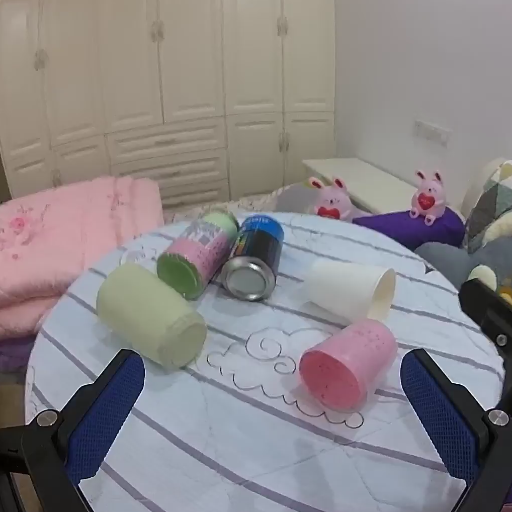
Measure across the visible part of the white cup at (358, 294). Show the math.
Real size ≈ 10.4 cm
Opposite edges: (303, 287), (393, 299)
Apparent size = √((393 − 303)² + (299 − 287)²) = 91 px
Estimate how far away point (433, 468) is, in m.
0.18
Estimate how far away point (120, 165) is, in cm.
178.1
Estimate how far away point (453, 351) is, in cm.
28.3
